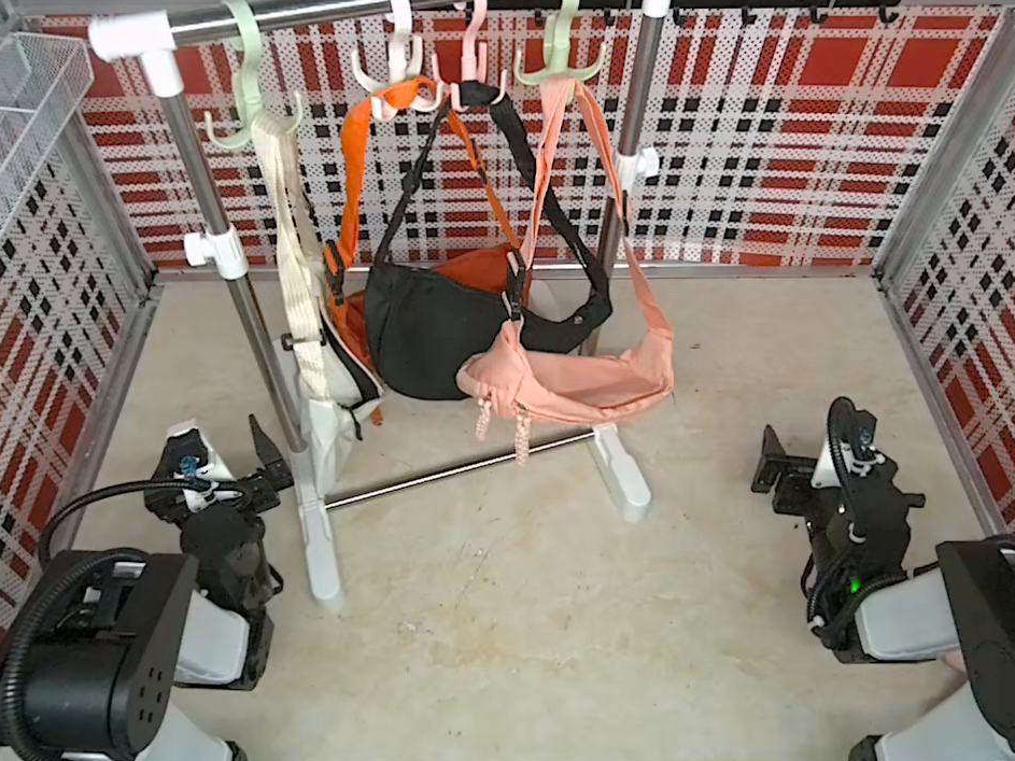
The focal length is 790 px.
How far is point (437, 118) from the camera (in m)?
0.673
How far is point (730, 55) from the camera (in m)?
1.005
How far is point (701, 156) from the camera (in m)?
1.141
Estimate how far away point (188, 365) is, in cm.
112.4
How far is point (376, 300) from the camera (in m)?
0.788
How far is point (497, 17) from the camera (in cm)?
96.2
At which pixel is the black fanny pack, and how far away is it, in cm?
(423, 329), 83.4 cm
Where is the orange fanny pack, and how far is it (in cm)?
(351, 305), 82.9 cm
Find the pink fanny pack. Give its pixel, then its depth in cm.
(522, 378), 80.1 cm
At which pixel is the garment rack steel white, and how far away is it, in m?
(217, 251), 0.703 m
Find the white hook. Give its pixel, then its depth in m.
(403, 56), 0.647 m
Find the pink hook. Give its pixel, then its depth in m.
(475, 66), 0.649 m
